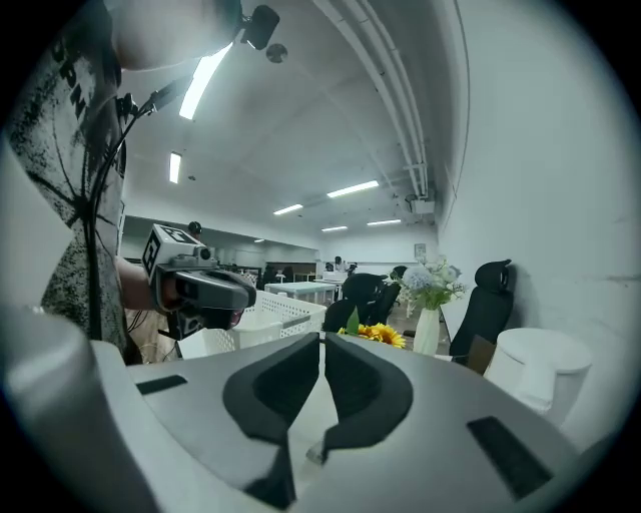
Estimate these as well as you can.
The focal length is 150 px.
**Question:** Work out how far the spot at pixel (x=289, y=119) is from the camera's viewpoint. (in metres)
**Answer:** Roughly 2.17 meters

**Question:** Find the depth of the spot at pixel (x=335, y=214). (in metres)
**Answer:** Roughly 6.30 meters

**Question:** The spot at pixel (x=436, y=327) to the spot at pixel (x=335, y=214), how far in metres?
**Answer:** Roughly 6.29 meters

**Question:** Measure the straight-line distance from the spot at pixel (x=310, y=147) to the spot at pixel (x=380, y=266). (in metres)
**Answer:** Roughly 4.57 meters

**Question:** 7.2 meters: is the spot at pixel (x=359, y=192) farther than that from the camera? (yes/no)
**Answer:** No

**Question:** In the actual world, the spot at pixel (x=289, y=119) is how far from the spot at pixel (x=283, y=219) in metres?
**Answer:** Roughly 4.23 meters

